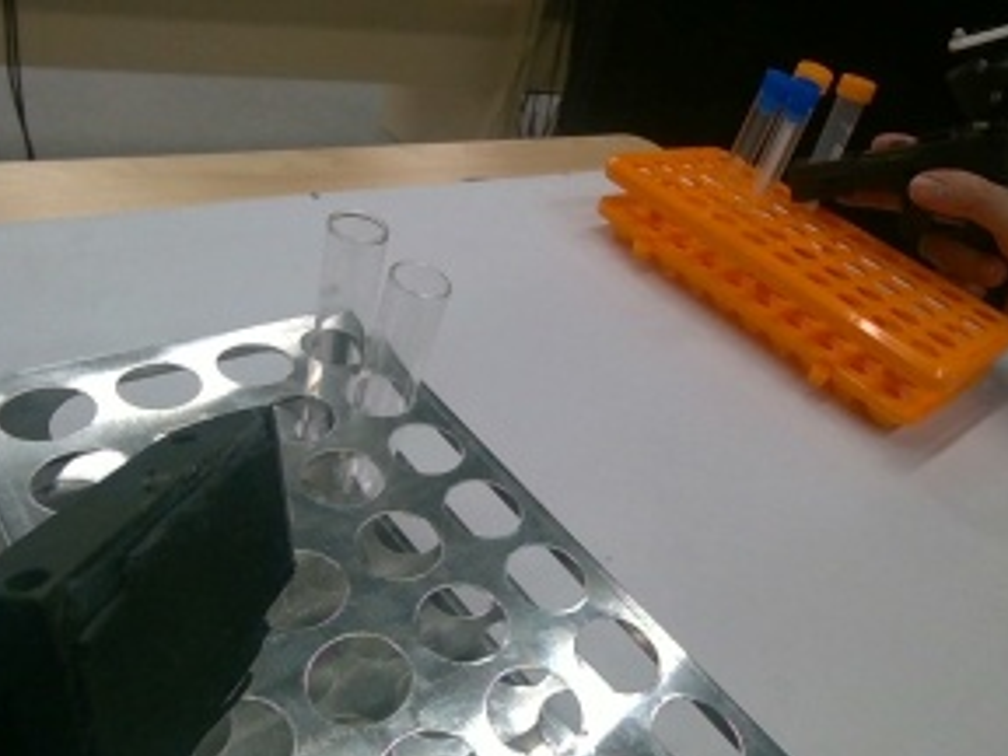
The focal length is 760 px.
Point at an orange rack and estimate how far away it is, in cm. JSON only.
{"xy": [894, 341], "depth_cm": 37.7}
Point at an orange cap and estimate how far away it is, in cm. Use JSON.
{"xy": [855, 89], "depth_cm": 44.0}
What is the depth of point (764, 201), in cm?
48.4
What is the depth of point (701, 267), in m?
0.451
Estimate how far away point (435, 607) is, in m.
0.156
